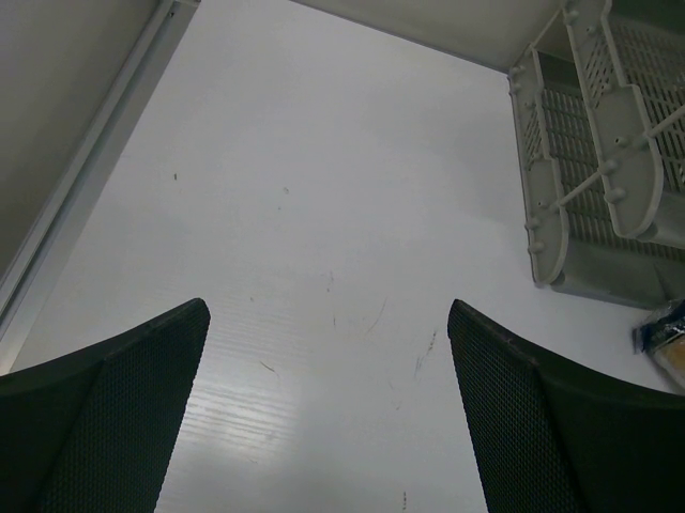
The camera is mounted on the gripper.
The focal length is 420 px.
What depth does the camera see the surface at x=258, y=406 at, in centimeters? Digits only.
32.2
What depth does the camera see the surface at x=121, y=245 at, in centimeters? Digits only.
34.8
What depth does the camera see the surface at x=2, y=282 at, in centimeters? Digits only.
32.3
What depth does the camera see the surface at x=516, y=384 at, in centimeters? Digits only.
8.5
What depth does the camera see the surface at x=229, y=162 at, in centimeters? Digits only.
40.7
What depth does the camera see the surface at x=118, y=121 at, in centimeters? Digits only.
40.1
